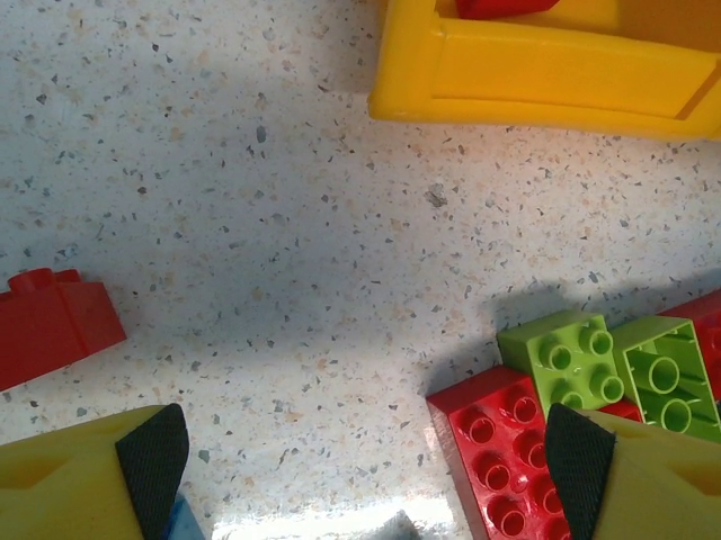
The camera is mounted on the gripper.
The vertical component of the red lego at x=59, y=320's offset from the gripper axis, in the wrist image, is 16 mm up.
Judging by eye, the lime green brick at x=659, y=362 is 156 mm from the camera.
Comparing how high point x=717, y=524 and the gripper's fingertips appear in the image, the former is lower.
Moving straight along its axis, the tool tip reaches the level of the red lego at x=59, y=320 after 17 mm.
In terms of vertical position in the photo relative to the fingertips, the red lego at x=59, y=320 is further up.
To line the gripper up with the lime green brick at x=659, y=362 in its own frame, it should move 105 mm right and 28 mm down.
